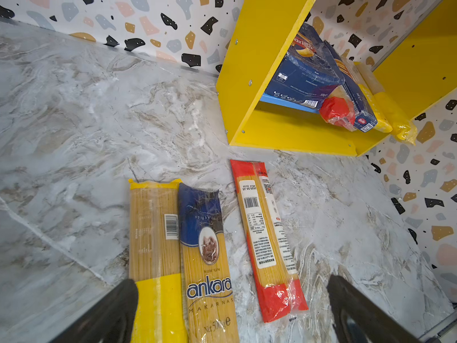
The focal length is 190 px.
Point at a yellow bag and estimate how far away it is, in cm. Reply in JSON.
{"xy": [153, 237], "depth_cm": 28.4}
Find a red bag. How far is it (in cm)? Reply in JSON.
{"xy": [266, 237], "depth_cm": 36.3}
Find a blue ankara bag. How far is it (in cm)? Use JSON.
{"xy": [206, 267], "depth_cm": 29.2}
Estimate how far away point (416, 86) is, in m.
0.532
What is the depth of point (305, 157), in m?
0.563
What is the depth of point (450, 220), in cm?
57.1
